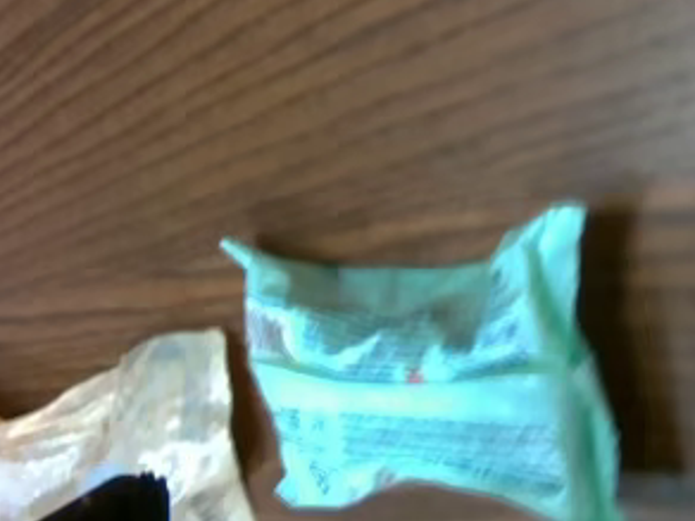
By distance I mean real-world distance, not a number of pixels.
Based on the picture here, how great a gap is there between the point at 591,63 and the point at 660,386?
79 mm

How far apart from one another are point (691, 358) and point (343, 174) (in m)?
0.11

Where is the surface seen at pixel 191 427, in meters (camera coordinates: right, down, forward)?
(-0.048, 0.053, 0.260)

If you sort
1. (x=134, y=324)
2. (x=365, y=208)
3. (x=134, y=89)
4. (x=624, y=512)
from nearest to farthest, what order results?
(x=624, y=512)
(x=365, y=208)
(x=134, y=89)
(x=134, y=324)

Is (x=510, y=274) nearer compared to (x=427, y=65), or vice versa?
(x=510, y=274)

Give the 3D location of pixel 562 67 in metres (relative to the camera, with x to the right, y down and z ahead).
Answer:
(0.051, -0.046, 0.178)

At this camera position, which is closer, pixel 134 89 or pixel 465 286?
pixel 465 286

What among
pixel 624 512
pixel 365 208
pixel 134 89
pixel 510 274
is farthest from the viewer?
pixel 134 89

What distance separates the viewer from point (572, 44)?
175 millimetres

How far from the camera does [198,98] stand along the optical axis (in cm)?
25.5

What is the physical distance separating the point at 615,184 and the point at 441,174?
0.05 meters

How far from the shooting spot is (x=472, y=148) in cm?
19.7

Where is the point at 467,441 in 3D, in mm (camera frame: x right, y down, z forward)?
(28, 41, 175)

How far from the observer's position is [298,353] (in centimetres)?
21.0

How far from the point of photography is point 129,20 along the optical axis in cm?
26.8

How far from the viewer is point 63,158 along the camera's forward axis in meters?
0.30

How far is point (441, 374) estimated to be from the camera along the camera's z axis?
0.573 ft

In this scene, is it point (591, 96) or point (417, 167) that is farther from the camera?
point (417, 167)

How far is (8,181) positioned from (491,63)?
218mm

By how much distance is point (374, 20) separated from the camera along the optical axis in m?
0.21

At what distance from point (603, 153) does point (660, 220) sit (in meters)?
0.02

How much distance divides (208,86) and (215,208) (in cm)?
3.9

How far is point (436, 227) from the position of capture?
208mm
